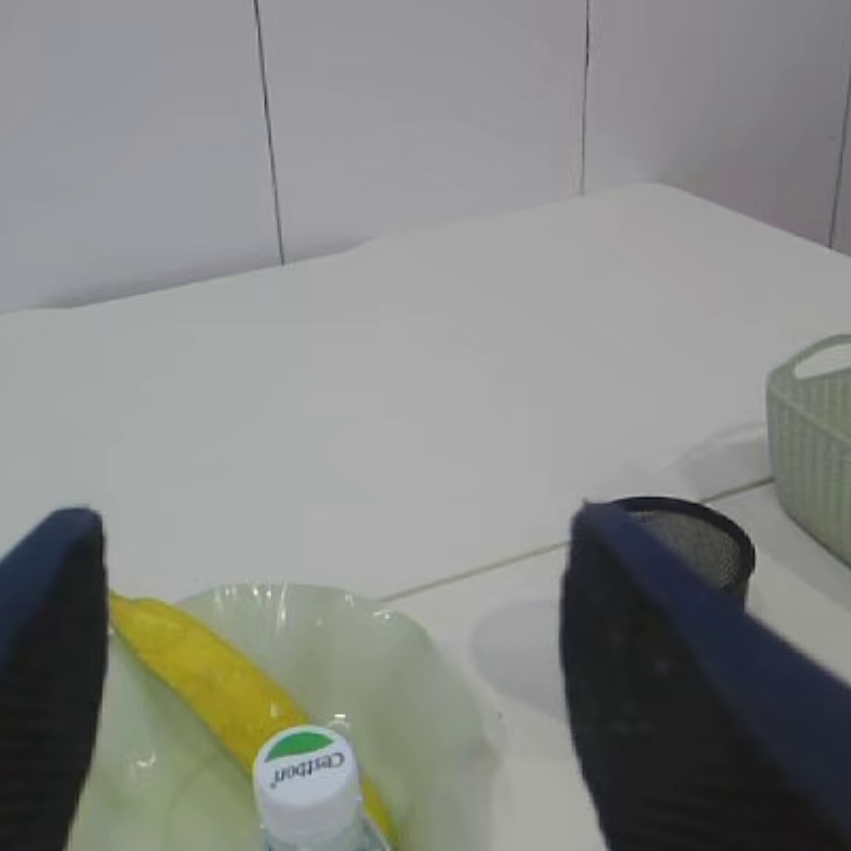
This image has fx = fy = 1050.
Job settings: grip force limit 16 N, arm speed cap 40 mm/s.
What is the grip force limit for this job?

The grip force limit is 16 N.

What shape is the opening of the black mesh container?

The black mesh container has a round opening.

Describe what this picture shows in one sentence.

Two dark gripper fingers frame a white table holding a pale green dish with a yellow banana-like object, a bottle with a white cap, a black mesh container and a pale green basket.

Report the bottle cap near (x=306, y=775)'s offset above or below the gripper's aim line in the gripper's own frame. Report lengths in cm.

17.4 down

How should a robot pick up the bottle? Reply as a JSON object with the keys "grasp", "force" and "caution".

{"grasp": "close the fingers around the sides of the bottle just below the cap", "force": "gentle but firm", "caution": "avoid squeezing the bottle too hard or knocking the yellow object beside it"}

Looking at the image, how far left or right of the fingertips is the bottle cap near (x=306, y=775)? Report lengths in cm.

0.5 left

